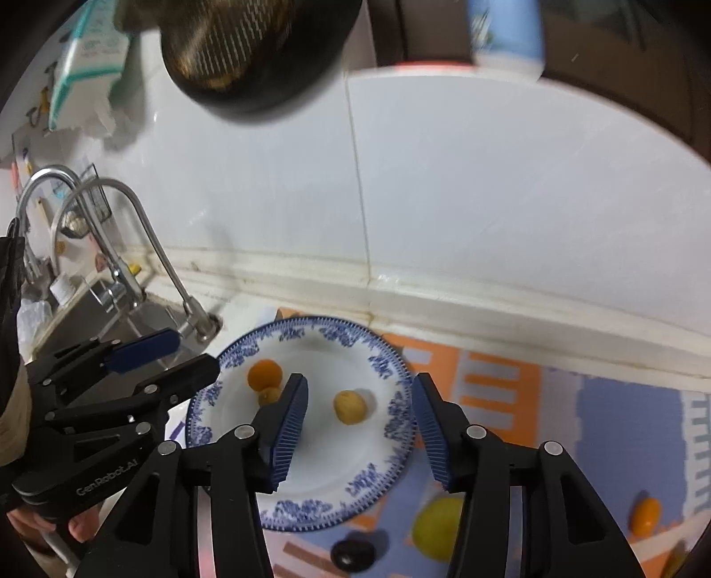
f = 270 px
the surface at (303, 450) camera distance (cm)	19.8
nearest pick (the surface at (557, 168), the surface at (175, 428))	surface at (557, 168)
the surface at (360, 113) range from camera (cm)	17.4
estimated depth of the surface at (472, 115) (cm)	14.6
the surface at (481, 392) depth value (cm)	21.8
